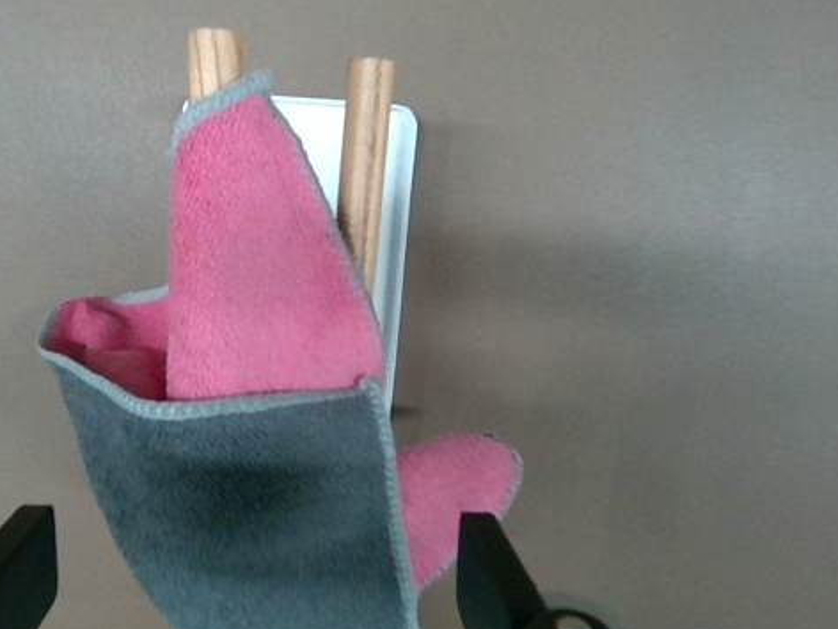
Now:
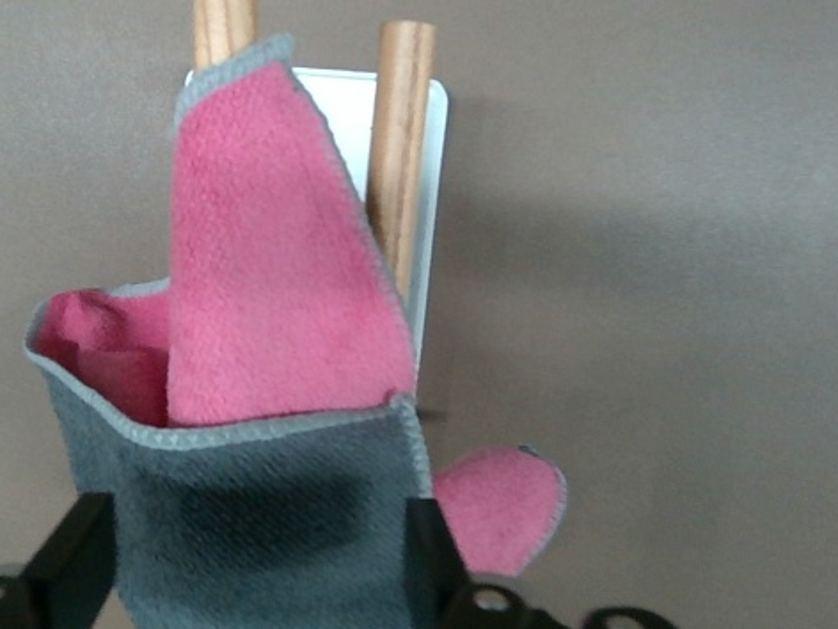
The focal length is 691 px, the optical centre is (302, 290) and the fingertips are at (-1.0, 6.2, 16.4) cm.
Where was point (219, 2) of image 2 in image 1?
[209, 44]
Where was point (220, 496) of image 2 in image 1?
[211, 459]
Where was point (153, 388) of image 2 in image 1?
[153, 379]
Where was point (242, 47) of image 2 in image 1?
[228, 81]
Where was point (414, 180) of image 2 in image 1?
[378, 193]
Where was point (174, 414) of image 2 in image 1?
[172, 392]
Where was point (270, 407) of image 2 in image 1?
[254, 386]
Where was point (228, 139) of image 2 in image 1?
[217, 157]
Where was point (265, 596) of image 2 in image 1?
[250, 547]
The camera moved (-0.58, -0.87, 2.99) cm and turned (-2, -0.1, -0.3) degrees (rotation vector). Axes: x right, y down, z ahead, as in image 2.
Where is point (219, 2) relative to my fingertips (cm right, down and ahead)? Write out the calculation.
Same point in image 1: (209, 44)
Lens distortion: small
Without the rotation = (209, 44) rotated by (2, 0.1, 0.3) degrees = (210, 16)
Disparity in y = 16 - 2 = 14 px
Pixels from centre = 16 - 290 = -274 px
Depth = (focal length * move down - pixels from centre * move ahead) / disparity = (691 * (-0.87) - (-274) * 2.99) / 14 = (-601.17 - (-819.26)) / 14 = 218.09 / 14 = 15.6 cm
Right of the camera = (x - centre x) * depth / focal length = (219 - 302) * 15.6 / 691 = -1.9 cm
Down from the camera = (y - centre y) * depth / focal length = (2 - 290) * 15.6 / 691 = -6.5 cm
From the fingertips = (right, down, depth) - fingertips = (-1.9, -6.5, 15.6) - (-1.0, 6.2, 16.4) = (-0.9, -12.7, -0.8) cm
Between the fingers? no
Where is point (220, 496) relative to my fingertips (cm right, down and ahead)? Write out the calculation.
Same point in image 1: (211, 459)
Lens distortion: small
Without the rotation = (211, 459) rotated by (2, 0.1, 0.3) degrees = (212, 433)
Disparity in y = 433 - 496 = -63 px
Pixels from centre = 433 - 290 = 143 px
Depth = (focal length * move down - pixels from centre * move ahead) / disparity = (691 * (-0.87) - 143 * 2.99) / (-63) = (-601.17 - 427.57) / (-63) = -1028.74 / (-63) = 16.3 cm
Right of the camera = (x - centre x) * depth / focal length = (220 - 302) * 16.3 / 691 = -1.9 cm
Down from the camera = (y - centre y) * depth / focal length = (496 - 290) * 16.3 / 691 = 4.9 cm
From the fingertips = (right, down, depth) - fingertips = (-1.9, 4.9, 16.3) - (-1.0, 6.2, 16.4) = (-0.9, -1.3, -0.1) cm
Between the fingers? maybe
